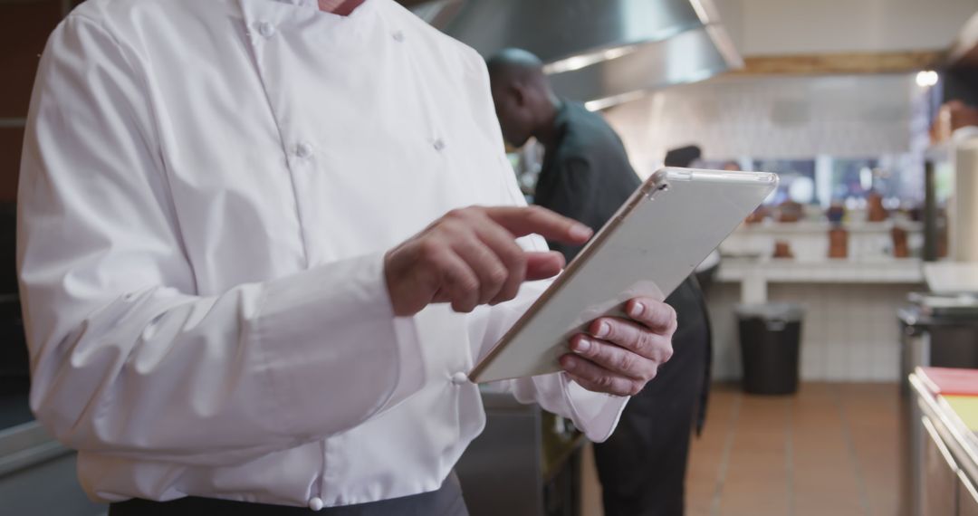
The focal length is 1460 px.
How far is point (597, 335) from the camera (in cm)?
108.5
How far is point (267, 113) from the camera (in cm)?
112.4
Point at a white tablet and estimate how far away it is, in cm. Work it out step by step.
Position in the image: (627, 262)
Endpoints: (472, 379), (773, 174)
Span in the image = √((773 - 472)² + (379 - 174)²) = 364 px
Real span ≈ 26.5 cm
Distance from the camera = focal length · real span / span in the image = 1460 · 26.5 / 364 = 106.3 cm
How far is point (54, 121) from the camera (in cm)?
107.7
